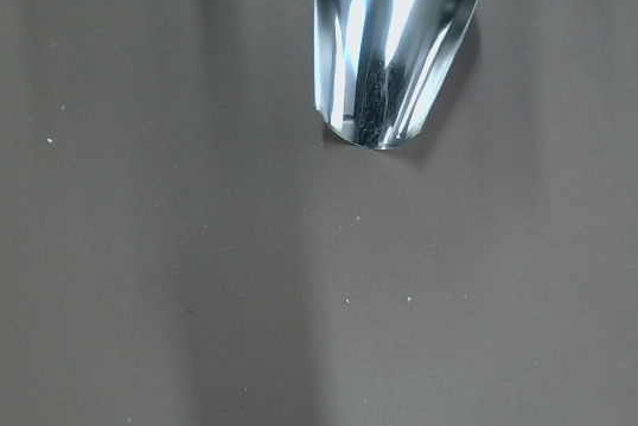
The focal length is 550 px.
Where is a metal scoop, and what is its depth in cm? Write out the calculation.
Pixel: (386, 59)
Edge pixels: (313, 69), (450, 69)
Size in pixels = 450 - 313 = 137 px
Real size ≈ 8.3 cm
Depth = focal length · real size / size in pixels = 550 · 8.3 / 137 = 33.3 cm
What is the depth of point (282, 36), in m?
0.359
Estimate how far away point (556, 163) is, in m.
0.357
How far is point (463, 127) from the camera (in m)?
0.358
